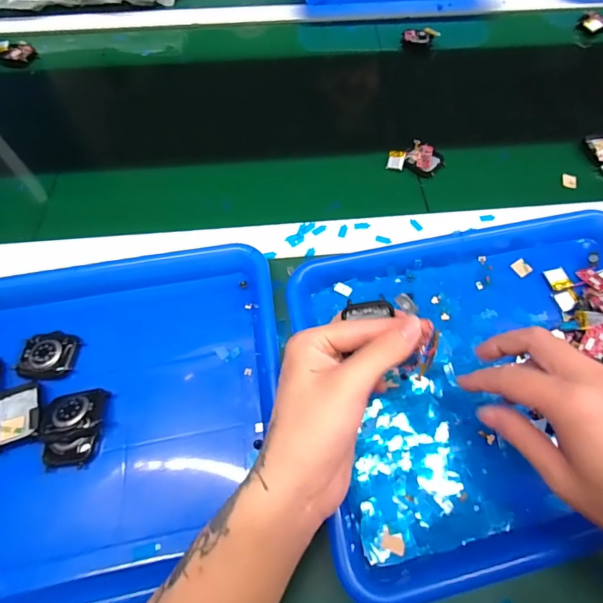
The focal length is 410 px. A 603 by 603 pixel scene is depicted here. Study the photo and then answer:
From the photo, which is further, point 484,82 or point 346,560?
point 484,82

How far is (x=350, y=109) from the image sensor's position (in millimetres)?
1049

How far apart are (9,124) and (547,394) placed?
1.008 metres

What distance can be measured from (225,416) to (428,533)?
17.0 centimetres

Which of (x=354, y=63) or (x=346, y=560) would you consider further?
(x=354, y=63)

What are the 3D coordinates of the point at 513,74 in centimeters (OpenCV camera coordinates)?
(71.7, -76.4, 124.1)

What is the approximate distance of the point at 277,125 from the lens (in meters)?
1.157

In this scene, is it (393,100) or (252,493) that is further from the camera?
(393,100)

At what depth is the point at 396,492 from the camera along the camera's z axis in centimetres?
30.9

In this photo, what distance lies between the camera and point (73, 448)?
1.093 ft

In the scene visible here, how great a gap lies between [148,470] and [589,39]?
2.594ft

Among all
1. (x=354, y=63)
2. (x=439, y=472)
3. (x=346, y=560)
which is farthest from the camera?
(x=354, y=63)

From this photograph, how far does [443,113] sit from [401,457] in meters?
1.437

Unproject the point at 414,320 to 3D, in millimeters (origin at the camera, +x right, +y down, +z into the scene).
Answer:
(69, 10, 246)

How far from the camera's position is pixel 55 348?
0.365 m

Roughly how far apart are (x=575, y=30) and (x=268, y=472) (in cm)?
74.2

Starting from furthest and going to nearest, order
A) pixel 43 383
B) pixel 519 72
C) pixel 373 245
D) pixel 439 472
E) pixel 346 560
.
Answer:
pixel 519 72
pixel 373 245
pixel 43 383
pixel 439 472
pixel 346 560

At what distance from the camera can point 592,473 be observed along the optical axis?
212 millimetres

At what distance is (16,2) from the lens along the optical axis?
591 mm

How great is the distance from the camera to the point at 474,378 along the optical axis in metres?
0.271

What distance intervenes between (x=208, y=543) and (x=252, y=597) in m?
0.035

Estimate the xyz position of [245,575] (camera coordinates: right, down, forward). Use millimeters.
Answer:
(-26, 134, 226)

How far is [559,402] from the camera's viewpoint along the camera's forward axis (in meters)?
0.224
